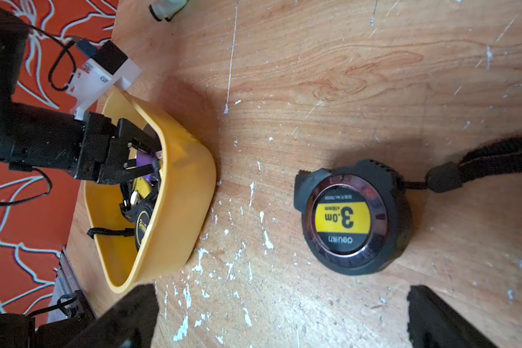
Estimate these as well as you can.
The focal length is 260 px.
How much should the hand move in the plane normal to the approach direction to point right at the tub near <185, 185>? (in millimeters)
96 millimeters to the left, 44 millimeters down

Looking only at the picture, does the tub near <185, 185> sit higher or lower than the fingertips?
higher

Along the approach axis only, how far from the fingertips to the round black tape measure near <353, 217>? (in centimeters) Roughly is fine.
5 centimeters

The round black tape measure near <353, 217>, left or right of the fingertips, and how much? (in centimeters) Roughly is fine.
4 centimeters to the right

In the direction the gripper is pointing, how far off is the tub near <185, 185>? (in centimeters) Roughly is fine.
14 centimeters

